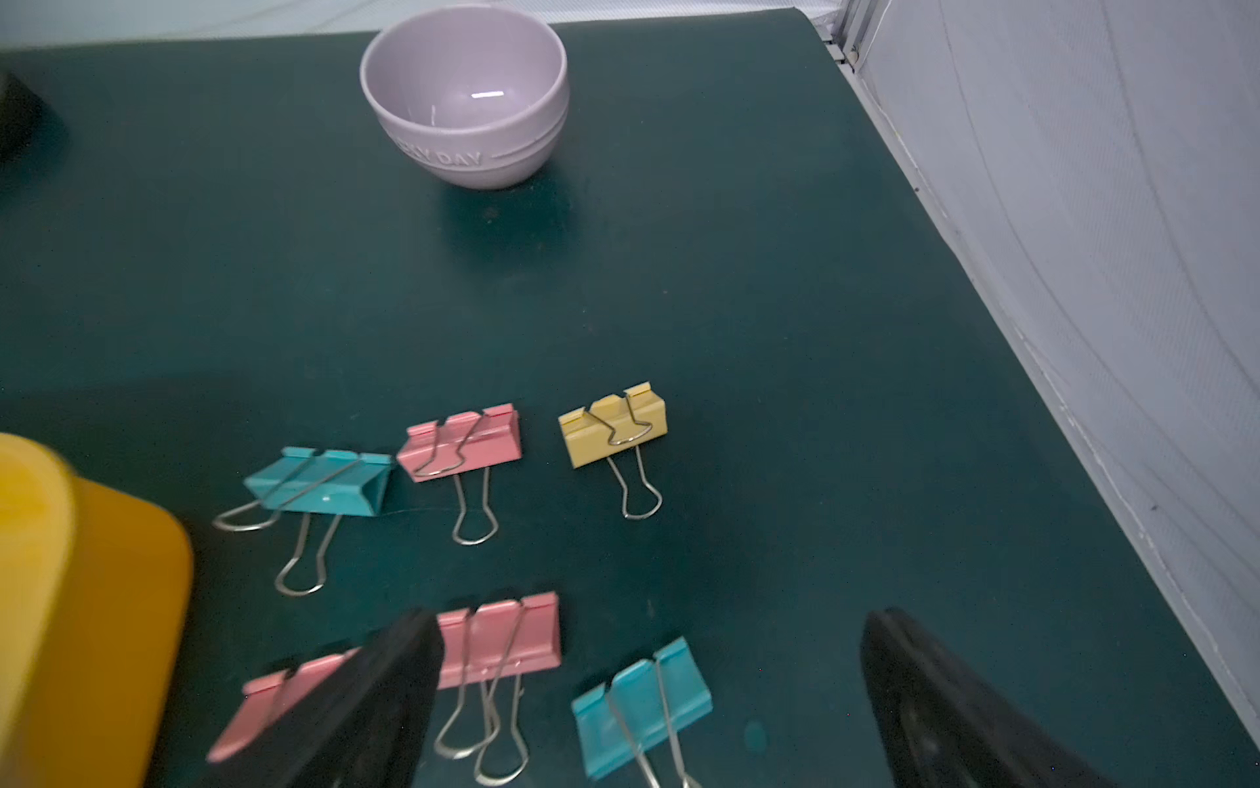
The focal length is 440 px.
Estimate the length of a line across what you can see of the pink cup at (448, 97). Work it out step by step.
Actual size ≈ 11.3 cm
Opposite edges: (366, 97), (568, 97)
Size in the image = 568 - 366 = 202 px
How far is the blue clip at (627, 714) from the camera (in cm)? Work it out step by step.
Actual size ≈ 5.1 cm
Opposite edges: (581, 742), (699, 672)
Size in the image = √((699 - 581)² + (742 - 672)²) = 137 px
Distance from the camera = focal length × actual size / size in the image = 440 × 5.1 / 137 = 16.4 cm
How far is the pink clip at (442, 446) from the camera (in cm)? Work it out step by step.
Actual size ≈ 5.7 cm
Opposite edges: (397, 457), (518, 430)
Size in the image = √((518 - 397)² + (457 - 430)²) = 124 px
Distance from the camera = focal length × actual size / size in the image = 440 × 5.7 / 124 = 20.2 cm
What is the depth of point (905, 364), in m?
0.27
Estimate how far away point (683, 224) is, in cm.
30.9
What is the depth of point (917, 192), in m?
0.35
